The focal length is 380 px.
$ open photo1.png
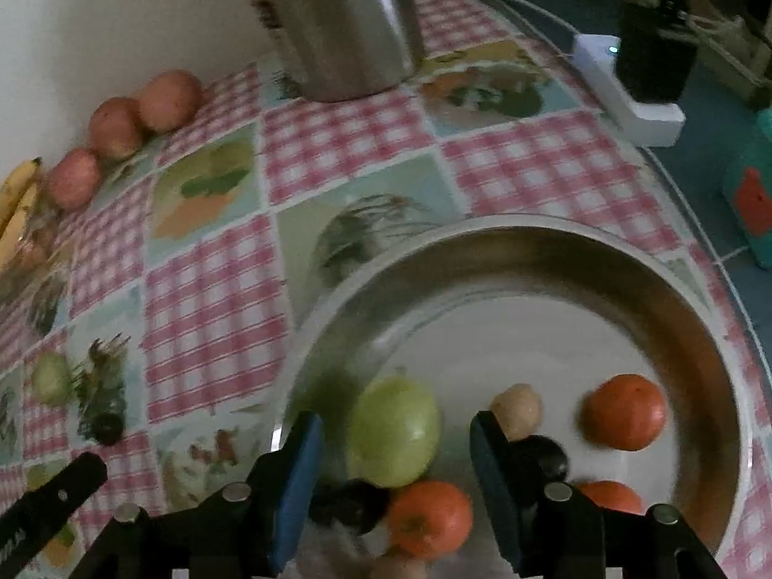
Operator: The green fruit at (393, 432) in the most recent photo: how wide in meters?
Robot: 0.04
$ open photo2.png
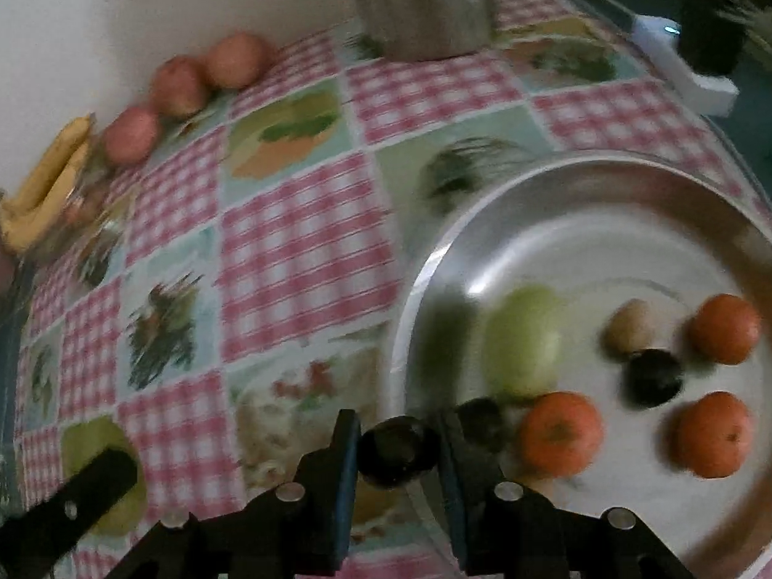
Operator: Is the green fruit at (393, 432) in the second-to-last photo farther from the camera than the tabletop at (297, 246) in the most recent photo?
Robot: nope
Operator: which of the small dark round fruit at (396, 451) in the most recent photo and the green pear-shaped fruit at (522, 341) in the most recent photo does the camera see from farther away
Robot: green pear-shaped fruit
